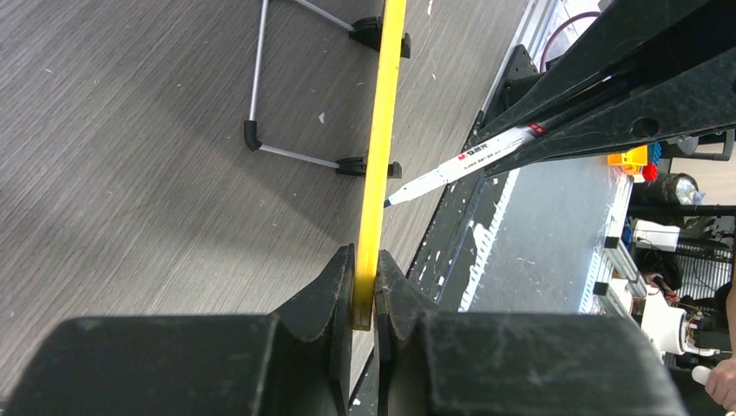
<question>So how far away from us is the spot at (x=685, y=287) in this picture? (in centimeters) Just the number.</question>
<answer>326</answer>
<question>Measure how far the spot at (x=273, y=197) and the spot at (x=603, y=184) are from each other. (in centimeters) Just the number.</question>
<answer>78</answer>
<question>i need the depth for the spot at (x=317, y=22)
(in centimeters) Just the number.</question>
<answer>37</answer>
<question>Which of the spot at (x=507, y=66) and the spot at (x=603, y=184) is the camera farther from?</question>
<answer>spot at (x=603, y=184)</answer>
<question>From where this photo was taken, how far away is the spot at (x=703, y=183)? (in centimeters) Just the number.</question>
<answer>329</answer>
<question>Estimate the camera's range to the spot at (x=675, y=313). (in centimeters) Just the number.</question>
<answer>90</answer>
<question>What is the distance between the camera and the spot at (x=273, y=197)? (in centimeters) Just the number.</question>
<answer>34</answer>
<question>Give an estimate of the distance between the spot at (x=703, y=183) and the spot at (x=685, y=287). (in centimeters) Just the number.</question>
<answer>94</answer>
